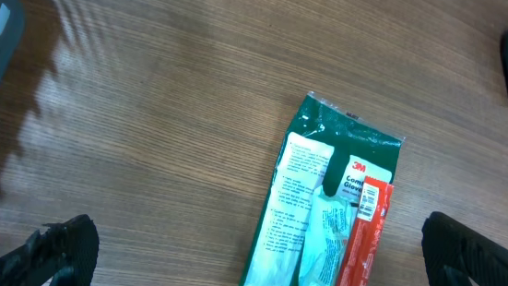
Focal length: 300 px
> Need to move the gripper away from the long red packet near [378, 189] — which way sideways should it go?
Left.
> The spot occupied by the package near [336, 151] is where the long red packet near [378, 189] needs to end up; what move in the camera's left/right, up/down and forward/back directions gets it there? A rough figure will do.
Left by 5 centimeters, up by 4 centimeters, back by 1 centimeter.
